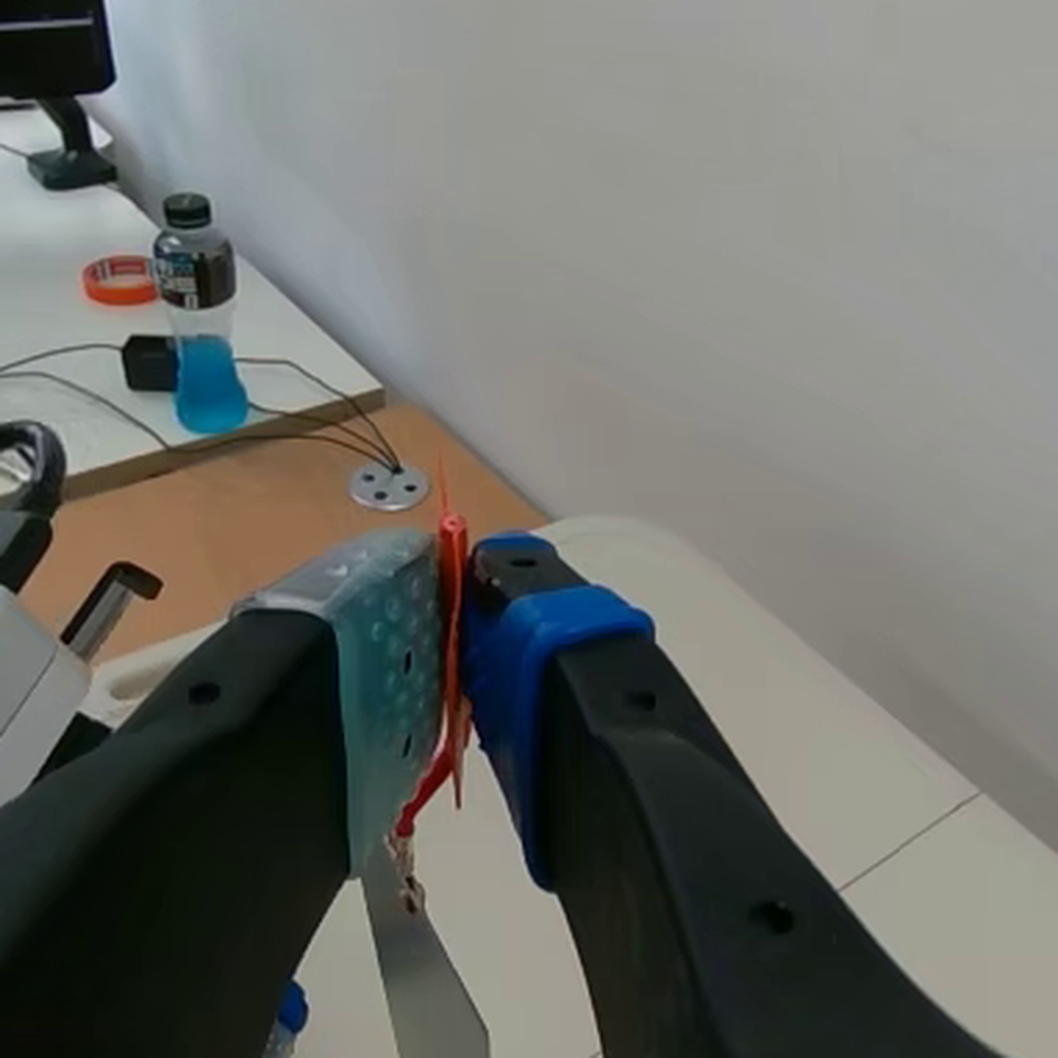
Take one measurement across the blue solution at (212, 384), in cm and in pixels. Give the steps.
Physical size ≈ 9.2 cm
Edge pixels: (212, 337), (212, 431)
Size in pixels = 431 - 337 = 94 px
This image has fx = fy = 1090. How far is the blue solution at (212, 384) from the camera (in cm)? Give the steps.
Distance = focal length × physical size / size in pixels = 1090 × 9.2 / 94 = 106.7 cm
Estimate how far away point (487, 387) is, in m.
1.027
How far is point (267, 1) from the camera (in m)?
1.124
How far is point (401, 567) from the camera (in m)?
0.115
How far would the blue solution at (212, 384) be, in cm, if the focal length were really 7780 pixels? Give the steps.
Distance = focal length × physical size / size in pixels = 7780 × 9.2 / 94 = 761.4 cm
